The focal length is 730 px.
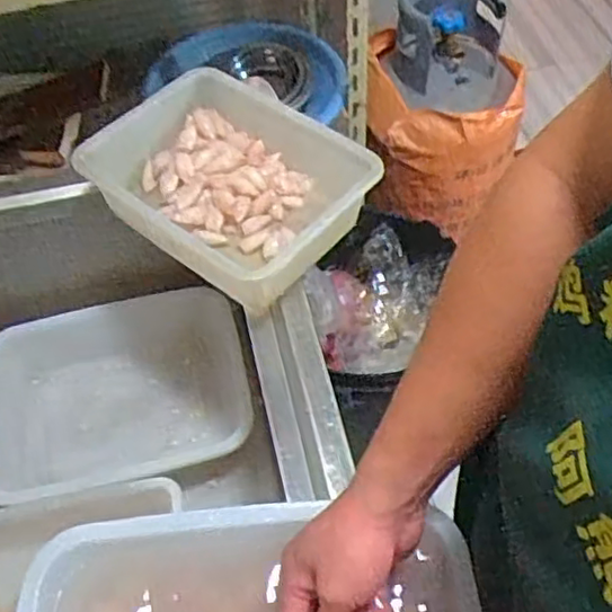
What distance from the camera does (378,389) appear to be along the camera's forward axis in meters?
1.13

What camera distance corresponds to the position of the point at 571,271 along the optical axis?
0.33 metres

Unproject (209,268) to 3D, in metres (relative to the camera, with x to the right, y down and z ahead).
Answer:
(-0.096, -0.037, 0.726)

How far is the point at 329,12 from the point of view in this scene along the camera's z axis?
1349 millimetres

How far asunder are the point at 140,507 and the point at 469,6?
3.249 ft

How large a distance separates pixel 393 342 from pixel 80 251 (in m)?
0.60

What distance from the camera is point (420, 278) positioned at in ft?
4.16

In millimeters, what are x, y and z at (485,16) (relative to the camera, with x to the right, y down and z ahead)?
(313, -506, 1280)

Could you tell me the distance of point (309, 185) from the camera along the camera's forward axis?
33.30 inches

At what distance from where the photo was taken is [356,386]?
113.1 cm

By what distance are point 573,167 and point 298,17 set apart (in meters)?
1.04

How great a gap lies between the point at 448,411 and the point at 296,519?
0.565 ft

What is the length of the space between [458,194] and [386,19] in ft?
1.17

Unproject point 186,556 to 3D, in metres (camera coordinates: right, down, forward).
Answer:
(-0.093, 0.195, 0.569)

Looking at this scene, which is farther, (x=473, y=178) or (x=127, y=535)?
(x=473, y=178)

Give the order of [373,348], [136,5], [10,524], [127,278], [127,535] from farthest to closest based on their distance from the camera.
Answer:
1. [373,348]
2. [136,5]
3. [127,278]
4. [10,524]
5. [127,535]

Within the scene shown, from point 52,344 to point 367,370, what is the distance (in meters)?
0.49

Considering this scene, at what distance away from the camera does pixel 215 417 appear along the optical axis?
0.95m

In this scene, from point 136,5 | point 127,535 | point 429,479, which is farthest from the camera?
point 136,5

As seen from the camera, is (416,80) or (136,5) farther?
(416,80)

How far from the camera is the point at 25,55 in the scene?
117.2cm

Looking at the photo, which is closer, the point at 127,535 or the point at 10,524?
the point at 127,535

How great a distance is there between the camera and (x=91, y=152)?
0.79 metres
